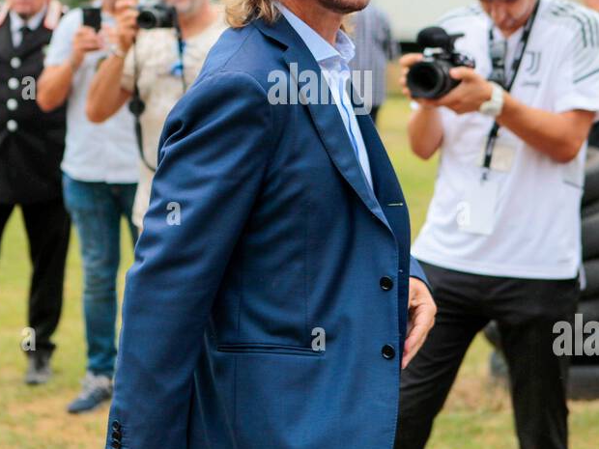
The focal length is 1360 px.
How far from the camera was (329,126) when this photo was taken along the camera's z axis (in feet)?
8.47

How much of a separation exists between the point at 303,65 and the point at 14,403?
4825 millimetres

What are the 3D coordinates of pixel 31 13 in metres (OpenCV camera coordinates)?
(-1.46, -1.15, 7.37)

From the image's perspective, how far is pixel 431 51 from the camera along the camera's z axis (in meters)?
4.26

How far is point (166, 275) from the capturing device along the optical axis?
8.10 ft

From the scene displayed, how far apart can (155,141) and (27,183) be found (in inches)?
53.9

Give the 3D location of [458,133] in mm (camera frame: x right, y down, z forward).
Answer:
(532, -304, 4549)

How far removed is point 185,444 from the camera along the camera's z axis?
8.57ft

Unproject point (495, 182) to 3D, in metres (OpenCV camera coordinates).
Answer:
(0.64, -0.14, 4.45)

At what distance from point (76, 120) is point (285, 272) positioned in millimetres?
4554

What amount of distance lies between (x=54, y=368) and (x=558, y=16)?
425 centimetres

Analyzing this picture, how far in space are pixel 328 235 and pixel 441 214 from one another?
201cm

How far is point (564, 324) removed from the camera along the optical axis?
175 inches

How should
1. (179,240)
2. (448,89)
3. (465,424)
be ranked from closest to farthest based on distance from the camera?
1. (179,240)
2. (448,89)
3. (465,424)

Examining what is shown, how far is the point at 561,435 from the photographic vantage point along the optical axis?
453 centimetres

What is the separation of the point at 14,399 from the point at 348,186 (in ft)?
16.0

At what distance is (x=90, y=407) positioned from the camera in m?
6.92

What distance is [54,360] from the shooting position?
7.97 metres

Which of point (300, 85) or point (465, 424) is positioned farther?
point (465, 424)

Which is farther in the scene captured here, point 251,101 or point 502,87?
point 502,87

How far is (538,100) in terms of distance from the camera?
448 centimetres

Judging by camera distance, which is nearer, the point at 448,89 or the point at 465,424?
the point at 448,89

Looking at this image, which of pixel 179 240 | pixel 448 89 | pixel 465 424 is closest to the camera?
pixel 179 240
